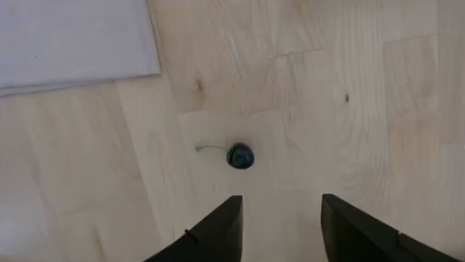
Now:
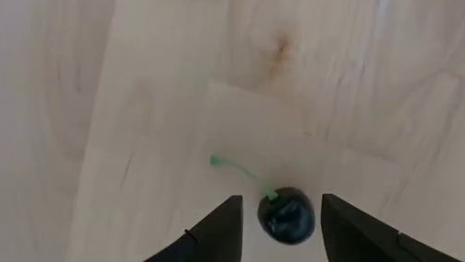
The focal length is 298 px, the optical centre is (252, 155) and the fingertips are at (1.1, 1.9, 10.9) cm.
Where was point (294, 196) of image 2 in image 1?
[237, 145]
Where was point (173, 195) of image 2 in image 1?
[188, 174]
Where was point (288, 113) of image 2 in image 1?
[218, 111]
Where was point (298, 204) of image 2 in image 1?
[240, 149]
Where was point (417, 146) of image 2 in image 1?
[285, 95]
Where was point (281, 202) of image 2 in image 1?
[232, 151]
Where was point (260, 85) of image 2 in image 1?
[200, 106]
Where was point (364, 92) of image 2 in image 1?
[246, 84]
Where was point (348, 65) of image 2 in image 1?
[231, 76]
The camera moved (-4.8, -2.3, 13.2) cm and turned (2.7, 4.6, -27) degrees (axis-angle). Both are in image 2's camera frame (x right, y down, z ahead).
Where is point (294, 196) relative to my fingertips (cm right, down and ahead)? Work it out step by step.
Match in image 1: (237, 145)
Lens distortion: small
Corrected for the turn = (237, 145) rotated by (-2.7, -4.6, 27) degrees = (217, 147)
Disparity in x = 217 − 294 = -77 px
Pixels from centre = 217 − 252 = -35 px
Depth = (focal length × move right − pixels from centre × move ahead) / disparity = (298 × (-4.8) − (-35) × 13.2) / (-77) = (-1430.4 − (-462)) / (-77) = -968.4 / (-77) = 12.6 cm
Right of the camera = (x − centre x) × depth / focal length = (294 − 252) × 12.6 / 298 = 1.8 cm
Down from the camera = (y − centre y) × depth / focal length = (196 − 155) × 12.6 / 298 = 1.7 cm
From the fingertips = (right, down, depth) − fingertips = (1.8, 1.7, 12.6) − (1.1, 1.9, 10.9) = (0.7, -0.2, 1.7) cm
Between the fingers? no
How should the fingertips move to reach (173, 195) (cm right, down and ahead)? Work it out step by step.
Match in image 1: (188, 174)
Lens distortion: small
Corrected for the turn = (188, 174) rotated by (-2.7, -4.6, 27) degrees = (158, 151)
Disparity in y = 151 − 195 = -44 px
Pixels from centre = 151 − 155 = -4 px
Depth = (focal length × move down − pixels from centre × move ahead) / disparity = (298 × (-2.3) − (-4) × 13.2) / (-44) = (-685.4 − (-52.8)) / (-44) = -632.6 / (-44) = 14.4 cm
Right of the camera = (x − centre x) × depth / focal length = (173 − 252) × 14.4 / 298 = -3.8 cm
Down from the camera = (y − centre y) × depth / focal length = (195 − 155) × 14.4 / 298 = 1.9 cm
From the fingertips = (right, down, depth) − fingertips = (-3.8, 1.9, 14.4) − (1.1, 1.9, 10.9) = (-4.9, 0.0, 3.5) cm
Between the fingers? no
